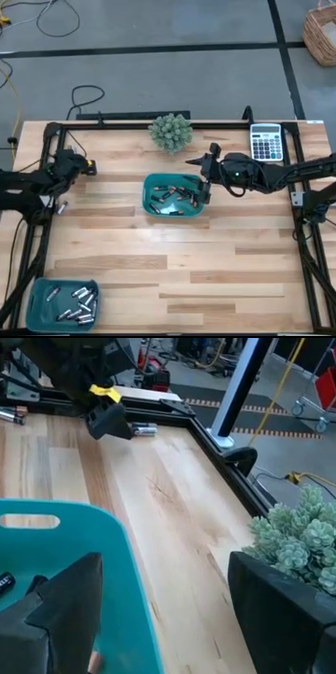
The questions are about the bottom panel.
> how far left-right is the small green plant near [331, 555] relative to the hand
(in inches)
Right 5.0 in
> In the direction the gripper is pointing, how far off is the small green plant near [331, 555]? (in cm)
9.6 cm
